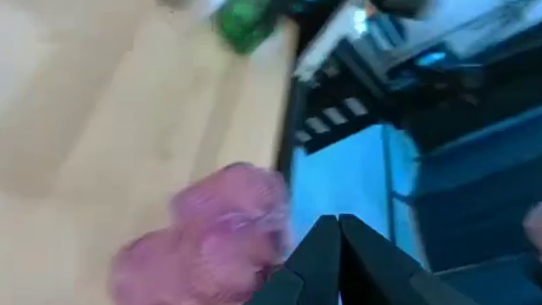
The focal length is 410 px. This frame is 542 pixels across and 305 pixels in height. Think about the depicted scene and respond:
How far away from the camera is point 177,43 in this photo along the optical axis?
0.415 m

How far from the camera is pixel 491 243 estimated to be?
2.094m

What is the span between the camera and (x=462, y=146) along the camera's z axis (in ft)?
8.386

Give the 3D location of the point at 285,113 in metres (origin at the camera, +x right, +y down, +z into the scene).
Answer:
(0.019, -0.050, 0.514)

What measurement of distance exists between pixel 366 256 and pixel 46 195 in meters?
0.251

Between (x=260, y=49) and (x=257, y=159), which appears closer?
(x=257, y=159)

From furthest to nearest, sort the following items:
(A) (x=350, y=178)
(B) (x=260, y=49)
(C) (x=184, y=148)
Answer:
(A) (x=350, y=178) > (B) (x=260, y=49) > (C) (x=184, y=148)

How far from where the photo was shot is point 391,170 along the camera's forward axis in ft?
8.812

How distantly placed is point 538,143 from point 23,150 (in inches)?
99.87

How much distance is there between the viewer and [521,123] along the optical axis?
7.615 feet

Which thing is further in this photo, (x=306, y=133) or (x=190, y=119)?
(x=306, y=133)

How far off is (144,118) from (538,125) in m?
2.509

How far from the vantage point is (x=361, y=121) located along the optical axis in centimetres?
75.1

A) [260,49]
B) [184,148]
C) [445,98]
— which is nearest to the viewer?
[184,148]

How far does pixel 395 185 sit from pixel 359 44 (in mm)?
2107

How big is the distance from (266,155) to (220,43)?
5.50 inches

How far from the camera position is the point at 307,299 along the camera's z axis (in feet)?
0.200

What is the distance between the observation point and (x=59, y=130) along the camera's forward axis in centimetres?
29.0

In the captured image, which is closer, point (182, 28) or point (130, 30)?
point (130, 30)

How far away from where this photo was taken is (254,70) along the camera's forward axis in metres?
0.497

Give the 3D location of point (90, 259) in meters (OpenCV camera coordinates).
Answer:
(-0.118, 0.070, 0.272)

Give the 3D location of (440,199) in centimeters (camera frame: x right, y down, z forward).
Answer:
(106.9, 29.5, 247.7)

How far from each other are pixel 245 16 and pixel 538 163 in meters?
2.244
